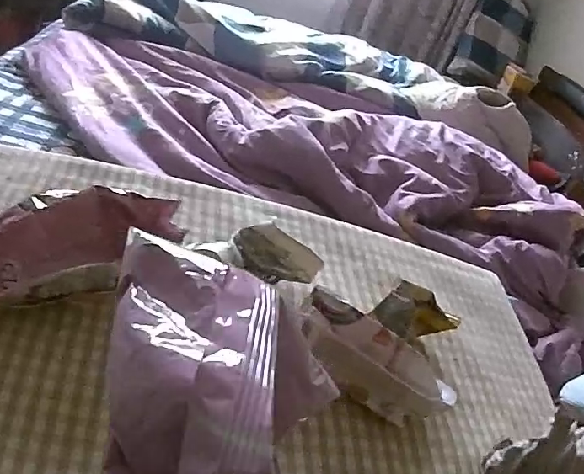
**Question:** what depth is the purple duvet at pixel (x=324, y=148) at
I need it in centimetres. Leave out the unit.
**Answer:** 111.4

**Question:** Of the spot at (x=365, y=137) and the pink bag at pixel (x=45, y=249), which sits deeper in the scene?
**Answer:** spot at (x=365, y=137)

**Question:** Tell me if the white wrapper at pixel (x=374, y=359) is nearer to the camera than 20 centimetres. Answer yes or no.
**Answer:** no

